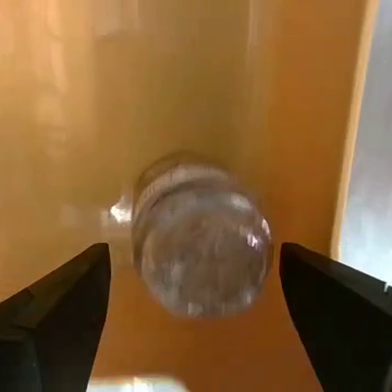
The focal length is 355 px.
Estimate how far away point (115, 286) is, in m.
0.143
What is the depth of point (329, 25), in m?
0.098
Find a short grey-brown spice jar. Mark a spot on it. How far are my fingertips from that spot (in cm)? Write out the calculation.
Where the fingertips would meet: pixel (199, 257), depth: about 10.9 cm
Short grey-brown spice jar: pixel (200, 251), depth: about 9.2 cm
Ahead = object depth - fingertip depth = 9.2 - 10.9 = -1.7 cm
Right of the fingertips: about -0.1 cm
Down from the fingertips: about -0.4 cm
Distance = sqrt(ahead^2 + right^2 + down^2) = sqrt((-1.7)^2 + (-0.1)^2 + (-0.4)^2) = 1.7 cm
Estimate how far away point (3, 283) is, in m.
0.142
